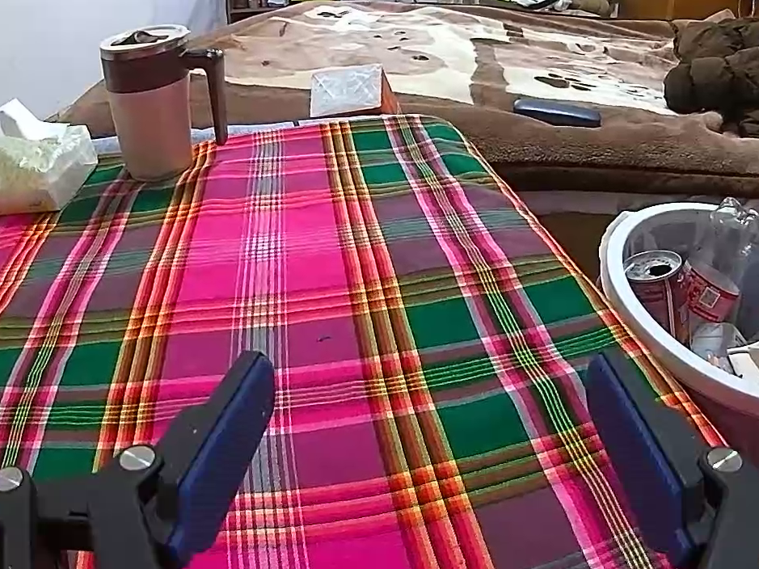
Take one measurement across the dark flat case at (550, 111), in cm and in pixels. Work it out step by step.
Real size ≈ 15.0 cm
Opposite edges: (512, 107), (602, 118)
Apparent size = √((602 - 512)² + (118 - 107)²) = 91 px
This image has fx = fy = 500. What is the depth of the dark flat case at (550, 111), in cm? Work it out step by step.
Distance = focal length · real size / apparent size = 500 · 15.0 / 91 = 82.4 cm
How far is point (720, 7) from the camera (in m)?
1.730
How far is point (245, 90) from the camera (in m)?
0.793
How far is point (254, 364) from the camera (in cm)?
10.4
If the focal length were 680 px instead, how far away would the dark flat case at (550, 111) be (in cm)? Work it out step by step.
Distance = focal length · real size / apparent size = 680 · 15.0 / 91 = 112.1 cm
